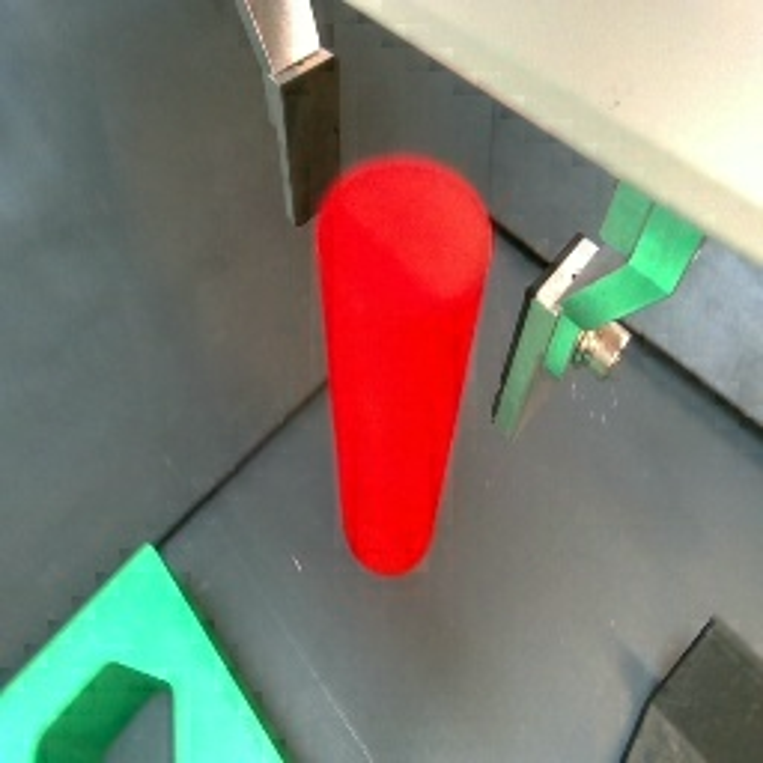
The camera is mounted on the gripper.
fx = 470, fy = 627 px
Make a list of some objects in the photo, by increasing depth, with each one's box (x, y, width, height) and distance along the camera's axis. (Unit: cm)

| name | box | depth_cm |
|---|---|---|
| red cylinder | [316, 155, 176, 420] | 12.8 |
| green plastic block | [0, 545, 283, 218] | 18.0 |

